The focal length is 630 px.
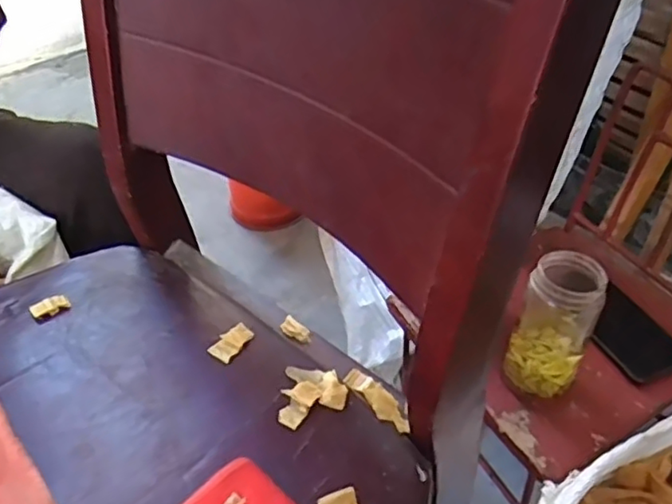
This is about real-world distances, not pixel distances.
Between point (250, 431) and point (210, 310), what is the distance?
0.417 ft

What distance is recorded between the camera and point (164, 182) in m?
0.557

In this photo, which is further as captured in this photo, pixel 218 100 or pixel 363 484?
pixel 218 100

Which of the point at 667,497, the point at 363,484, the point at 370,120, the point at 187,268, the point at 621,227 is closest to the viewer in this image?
the point at 370,120

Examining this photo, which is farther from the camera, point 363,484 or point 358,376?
point 358,376

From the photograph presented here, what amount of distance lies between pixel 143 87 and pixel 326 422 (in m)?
0.285

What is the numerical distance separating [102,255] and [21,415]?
172 millimetres

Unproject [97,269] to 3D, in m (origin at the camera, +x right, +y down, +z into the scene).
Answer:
(-0.211, 0.016, 0.554)

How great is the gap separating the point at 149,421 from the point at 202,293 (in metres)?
0.132

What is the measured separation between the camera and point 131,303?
521mm

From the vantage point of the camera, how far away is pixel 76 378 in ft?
1.522

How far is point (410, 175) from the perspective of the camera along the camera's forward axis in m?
0.340

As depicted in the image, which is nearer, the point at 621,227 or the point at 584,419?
the point at 584,419

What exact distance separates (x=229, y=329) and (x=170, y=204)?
0.154 meters

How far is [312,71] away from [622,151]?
0.694 metres

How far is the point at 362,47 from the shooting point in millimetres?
348

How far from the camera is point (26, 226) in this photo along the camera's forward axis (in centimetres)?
62.3

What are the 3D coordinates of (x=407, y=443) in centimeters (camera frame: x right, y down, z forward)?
(4.8, 13.0, 42.2)

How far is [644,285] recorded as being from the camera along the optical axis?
0.738 m

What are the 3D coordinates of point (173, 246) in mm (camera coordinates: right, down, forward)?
(-156, -5, 600)

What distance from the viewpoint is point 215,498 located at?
1.246 feet

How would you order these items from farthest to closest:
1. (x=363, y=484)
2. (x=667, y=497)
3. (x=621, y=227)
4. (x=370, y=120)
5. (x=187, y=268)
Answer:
(x=621, y=227)
(x=667, y=497)
(x=187, y=268)
(x=363, y=484)
(x=370, y=120)

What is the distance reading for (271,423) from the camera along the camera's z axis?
16.89 inches
